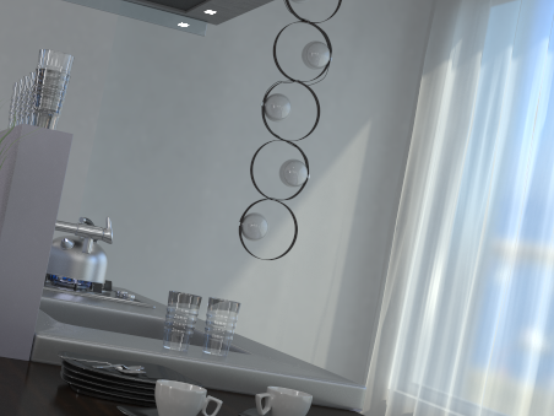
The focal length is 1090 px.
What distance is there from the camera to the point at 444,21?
22.4ft

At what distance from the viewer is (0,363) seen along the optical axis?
195cm

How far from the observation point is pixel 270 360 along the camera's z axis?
8.13ft

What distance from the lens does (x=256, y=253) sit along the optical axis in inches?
267

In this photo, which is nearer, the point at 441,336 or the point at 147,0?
the point at 147,0

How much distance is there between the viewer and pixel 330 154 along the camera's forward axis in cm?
696

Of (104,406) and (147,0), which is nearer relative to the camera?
(104,406)

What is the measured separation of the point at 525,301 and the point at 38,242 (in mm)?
3878

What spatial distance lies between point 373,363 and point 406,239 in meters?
0.79

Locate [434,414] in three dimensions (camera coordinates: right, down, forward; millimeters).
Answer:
(865, 1138, 6093)

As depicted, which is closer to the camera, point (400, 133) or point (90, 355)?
point (90, 355)

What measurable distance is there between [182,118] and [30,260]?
4576 millimetres

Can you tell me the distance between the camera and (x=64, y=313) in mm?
3093

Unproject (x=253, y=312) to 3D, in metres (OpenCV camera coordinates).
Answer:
(-0.15, 0.65, 6.79)

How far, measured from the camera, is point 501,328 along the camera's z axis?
18.4ft

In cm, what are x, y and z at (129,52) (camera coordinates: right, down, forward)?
(-88, -93, 646)

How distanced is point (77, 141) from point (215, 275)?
155 centimetres

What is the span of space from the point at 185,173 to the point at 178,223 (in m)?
0.31

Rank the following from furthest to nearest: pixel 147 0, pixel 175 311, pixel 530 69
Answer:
pixel 530 69
pixel 147 0
pixel 175 311

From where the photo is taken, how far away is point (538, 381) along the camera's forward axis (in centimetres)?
525

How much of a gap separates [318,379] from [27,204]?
71 centimetres

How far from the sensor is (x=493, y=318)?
5.79 metres

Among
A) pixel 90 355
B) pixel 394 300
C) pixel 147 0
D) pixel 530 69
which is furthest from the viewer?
pixel 394 300
